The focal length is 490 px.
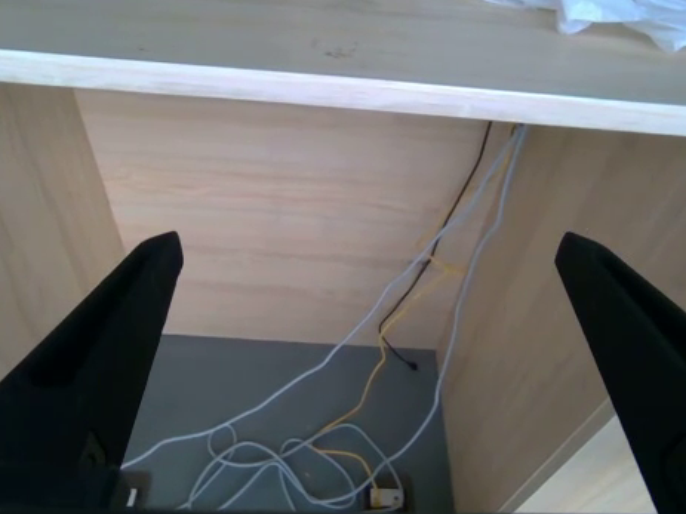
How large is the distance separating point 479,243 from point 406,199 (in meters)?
0.173

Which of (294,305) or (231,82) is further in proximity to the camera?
(294,305)

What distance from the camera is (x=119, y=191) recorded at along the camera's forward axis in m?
0.913

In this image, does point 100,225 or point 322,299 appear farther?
point 322,299

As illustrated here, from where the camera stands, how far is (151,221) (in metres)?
0.961

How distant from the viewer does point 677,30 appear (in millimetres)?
315

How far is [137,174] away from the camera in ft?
2.903

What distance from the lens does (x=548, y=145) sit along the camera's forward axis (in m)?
0.709

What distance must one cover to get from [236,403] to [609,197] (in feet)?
2.865

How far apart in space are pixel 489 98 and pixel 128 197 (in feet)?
2.689

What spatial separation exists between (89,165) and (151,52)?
673mm

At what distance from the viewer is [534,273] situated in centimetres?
72.6

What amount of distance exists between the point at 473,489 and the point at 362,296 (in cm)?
44.0

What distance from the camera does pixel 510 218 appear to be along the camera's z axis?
2.688ft

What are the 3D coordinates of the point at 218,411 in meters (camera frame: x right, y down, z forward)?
(-0.279, 0.349, 1.103)

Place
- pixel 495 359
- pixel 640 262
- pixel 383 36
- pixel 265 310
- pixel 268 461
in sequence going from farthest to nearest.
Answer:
pixel 265 310, pixel 268 461, pixel 495 359, pixel 640 262, pixel 383 36

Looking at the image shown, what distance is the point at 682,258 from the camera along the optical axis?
0.445 m

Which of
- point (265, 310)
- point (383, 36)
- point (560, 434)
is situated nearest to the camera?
point (383, 36)

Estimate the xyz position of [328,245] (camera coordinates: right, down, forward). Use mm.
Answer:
(-28, -21, 995)

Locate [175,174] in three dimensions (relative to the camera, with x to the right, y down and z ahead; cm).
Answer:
(-29.8, -14.7, 88.3)

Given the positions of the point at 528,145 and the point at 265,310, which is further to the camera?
the point at 265,310

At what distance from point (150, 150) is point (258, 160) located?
7.31 inches

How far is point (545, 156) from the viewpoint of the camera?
2.334 feet
